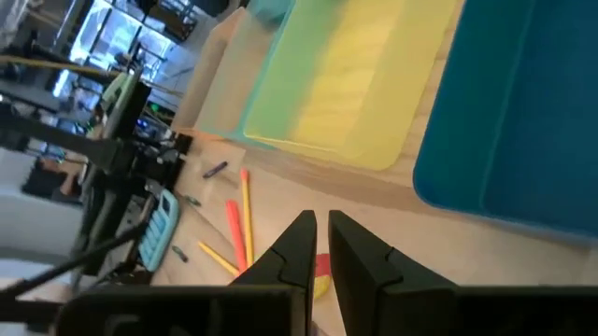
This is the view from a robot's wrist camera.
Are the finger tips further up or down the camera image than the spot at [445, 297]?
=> up
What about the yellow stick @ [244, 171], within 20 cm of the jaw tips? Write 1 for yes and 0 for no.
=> 0
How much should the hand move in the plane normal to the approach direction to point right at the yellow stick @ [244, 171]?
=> left 9.1 cm, down 11.1 cm
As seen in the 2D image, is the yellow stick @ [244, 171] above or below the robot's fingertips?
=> above
